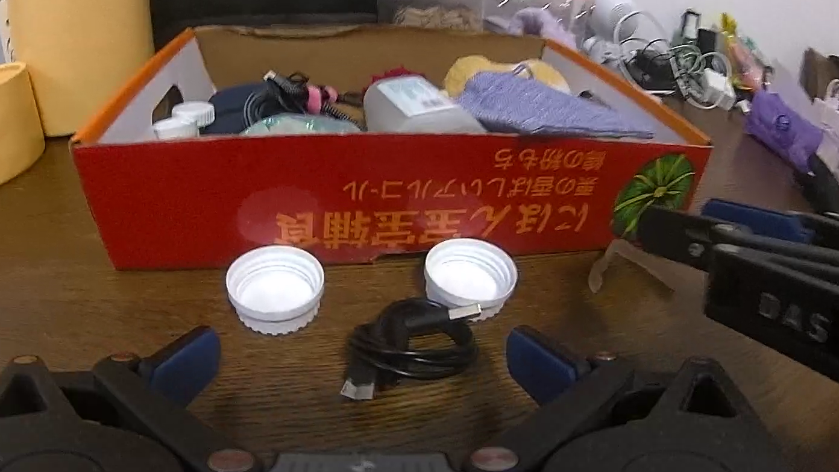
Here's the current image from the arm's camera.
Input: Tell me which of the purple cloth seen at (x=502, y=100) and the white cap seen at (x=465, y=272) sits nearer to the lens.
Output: The white cap.
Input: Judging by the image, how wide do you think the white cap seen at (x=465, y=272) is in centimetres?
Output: 4.0 centimeters.
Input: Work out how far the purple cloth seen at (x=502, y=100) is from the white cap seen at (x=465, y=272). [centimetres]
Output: 12.6 centimeters.
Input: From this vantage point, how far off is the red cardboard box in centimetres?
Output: 18.6 centimeters.
